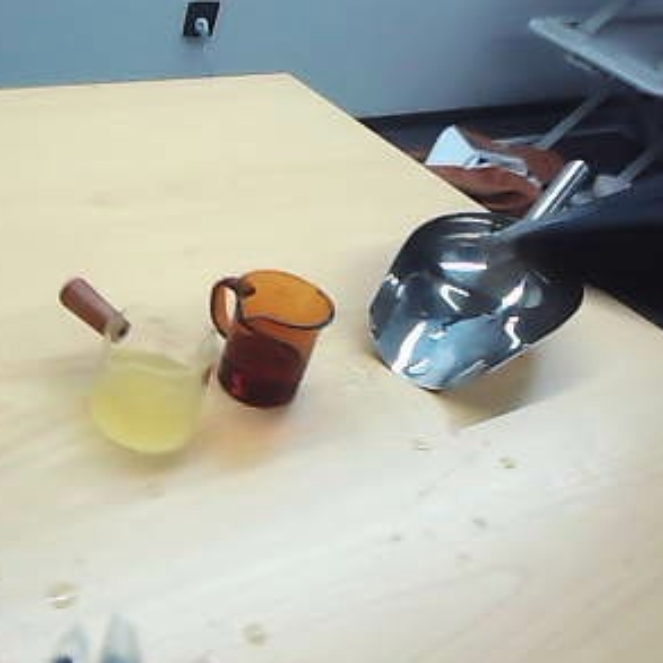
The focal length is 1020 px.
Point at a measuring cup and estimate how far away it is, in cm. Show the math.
Position in the image: (268, 311)
Endpoints: (272, 270), (272, 406)
Size in pixels = 406 - 270 = 136 px
Actual size ≈ 8.0 cm
Distance = focal length × actual size / size in pixels = 1020 × 8.0 / 136 = 60.0 cm
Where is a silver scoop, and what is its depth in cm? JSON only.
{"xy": [460, 308], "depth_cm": 68.5}
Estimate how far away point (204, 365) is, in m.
0.56
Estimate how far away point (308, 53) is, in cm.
278.5
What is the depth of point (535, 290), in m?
0.71
